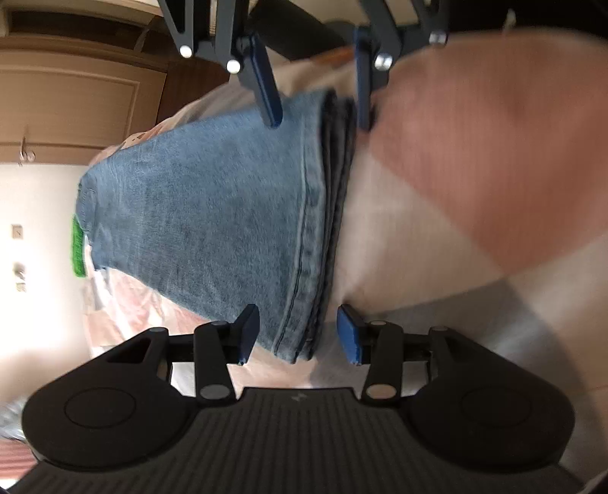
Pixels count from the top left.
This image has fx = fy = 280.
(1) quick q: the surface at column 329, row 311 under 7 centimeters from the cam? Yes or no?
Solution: No
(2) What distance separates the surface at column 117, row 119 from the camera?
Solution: Approximately 149.4 centimeters.
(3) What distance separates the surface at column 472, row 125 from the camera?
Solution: It's 10.7 centimeters away.
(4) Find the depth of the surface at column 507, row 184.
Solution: Its depth is about 9.8 centimeters.
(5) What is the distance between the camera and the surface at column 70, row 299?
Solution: I'd estimate 152.0 centimeters.
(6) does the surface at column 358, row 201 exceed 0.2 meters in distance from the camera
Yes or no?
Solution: No
